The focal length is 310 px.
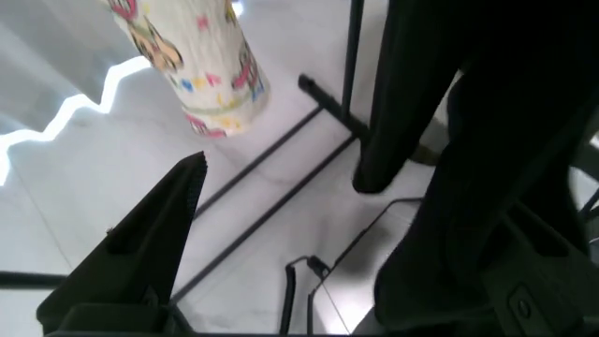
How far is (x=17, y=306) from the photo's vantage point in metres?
0.77

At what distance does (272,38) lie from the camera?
1.05 metres

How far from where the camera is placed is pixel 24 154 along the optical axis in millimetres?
931

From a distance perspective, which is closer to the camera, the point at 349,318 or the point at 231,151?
the point at 349,318

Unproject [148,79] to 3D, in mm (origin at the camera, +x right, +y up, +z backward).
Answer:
(-494, 314, -1014)

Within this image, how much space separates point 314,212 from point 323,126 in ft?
0.88

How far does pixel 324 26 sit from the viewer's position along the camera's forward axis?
1.07 meters

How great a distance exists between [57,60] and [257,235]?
80.8cm

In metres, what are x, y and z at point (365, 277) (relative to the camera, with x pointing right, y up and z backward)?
(0.122, -0.183, -0.532)

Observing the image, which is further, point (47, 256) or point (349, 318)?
point (47, 256)

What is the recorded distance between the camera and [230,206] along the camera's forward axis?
0.85m

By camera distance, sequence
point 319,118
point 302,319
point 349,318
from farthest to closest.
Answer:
point 319,118
point 302,319
point 349,318

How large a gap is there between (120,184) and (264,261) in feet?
1.58

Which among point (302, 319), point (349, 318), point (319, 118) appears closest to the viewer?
point (349, 318)

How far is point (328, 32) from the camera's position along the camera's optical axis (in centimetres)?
106.4

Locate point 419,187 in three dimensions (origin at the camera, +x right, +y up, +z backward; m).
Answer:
(0.346, -0.042, -0.847)

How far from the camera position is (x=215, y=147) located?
920mm

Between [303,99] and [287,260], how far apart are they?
492mm

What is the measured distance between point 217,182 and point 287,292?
0.36 metres

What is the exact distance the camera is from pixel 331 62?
1.02 meters

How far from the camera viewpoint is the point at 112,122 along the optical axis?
3.163 ft

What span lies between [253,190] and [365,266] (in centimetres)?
42.1

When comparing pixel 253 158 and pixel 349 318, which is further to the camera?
pixel 253 158
